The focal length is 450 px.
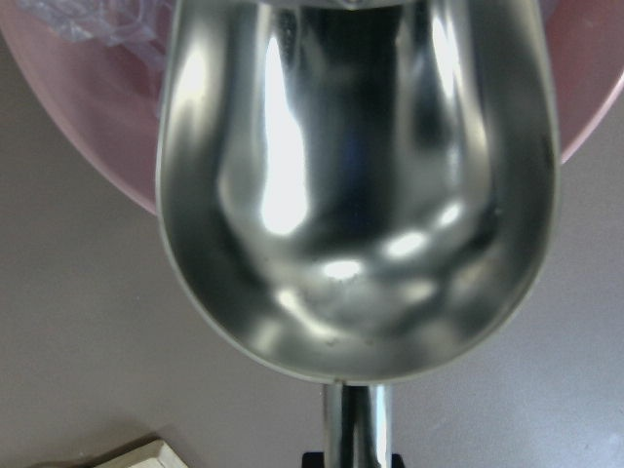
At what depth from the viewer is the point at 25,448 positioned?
308 mm

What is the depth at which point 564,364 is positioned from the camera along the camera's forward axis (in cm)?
31.3

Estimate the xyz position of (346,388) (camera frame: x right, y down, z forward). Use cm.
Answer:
(0.8, 3.9, 11.3)

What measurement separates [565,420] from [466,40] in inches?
12.59

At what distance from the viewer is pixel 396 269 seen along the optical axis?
12.3 centimetres

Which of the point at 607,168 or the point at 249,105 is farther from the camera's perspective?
the point at 607,168

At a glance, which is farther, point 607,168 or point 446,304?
point 607,168

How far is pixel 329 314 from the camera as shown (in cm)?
12.0

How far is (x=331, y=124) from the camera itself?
0.410 feet

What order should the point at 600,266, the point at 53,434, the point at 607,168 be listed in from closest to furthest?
1. the point at 607,168
2. the point at 600,266
3. the point at 53,434

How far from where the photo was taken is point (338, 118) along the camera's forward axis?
4.91 inches

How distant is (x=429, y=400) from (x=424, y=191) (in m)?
0.24

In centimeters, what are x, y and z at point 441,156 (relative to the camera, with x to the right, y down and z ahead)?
(3.6, -2.1, 12.6)

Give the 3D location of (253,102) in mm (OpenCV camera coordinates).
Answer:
(-17, -36, 125)

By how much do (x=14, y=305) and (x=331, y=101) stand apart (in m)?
0.24

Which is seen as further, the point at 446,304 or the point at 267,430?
the point at 267,430

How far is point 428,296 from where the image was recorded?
0.12m

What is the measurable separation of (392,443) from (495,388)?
0.277 feet

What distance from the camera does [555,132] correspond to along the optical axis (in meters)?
0.13

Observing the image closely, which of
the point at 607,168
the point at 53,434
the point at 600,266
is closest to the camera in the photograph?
the point at 607,168

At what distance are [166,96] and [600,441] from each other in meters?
0.39

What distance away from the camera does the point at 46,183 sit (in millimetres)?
242

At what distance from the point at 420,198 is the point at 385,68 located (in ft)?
0.12
